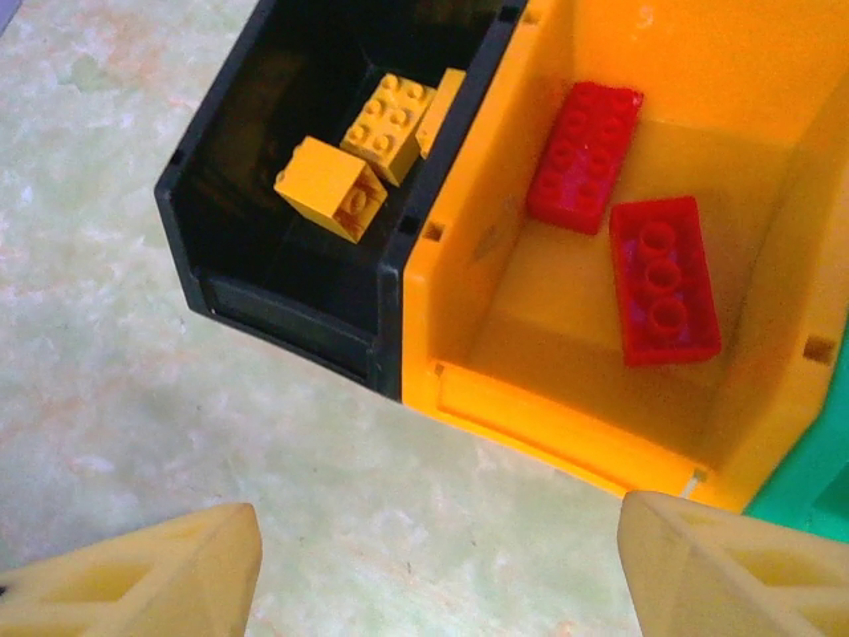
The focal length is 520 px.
### Would nudging the camera rightward bring the black bin at pixel (279, 319) closer to the middle of the view?
Options: yes | no
no

### Suppose the left side of the image were blacked out. Would the part of the black bin at pixel (279, 319) be hidden?
Options: no | yes
yes

